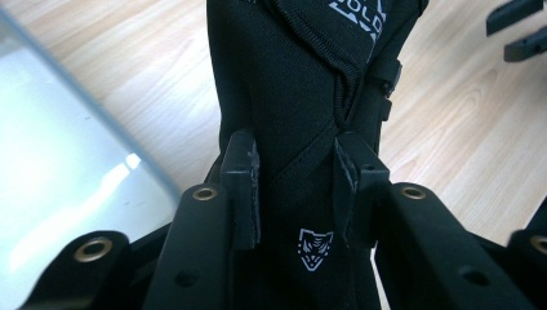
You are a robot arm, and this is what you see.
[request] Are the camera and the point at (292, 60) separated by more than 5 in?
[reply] no
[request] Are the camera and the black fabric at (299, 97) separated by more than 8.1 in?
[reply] no
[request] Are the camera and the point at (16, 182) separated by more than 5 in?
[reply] yes
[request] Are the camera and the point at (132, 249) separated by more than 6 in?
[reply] no
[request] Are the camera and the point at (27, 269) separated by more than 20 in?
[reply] no
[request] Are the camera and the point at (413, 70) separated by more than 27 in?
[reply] no
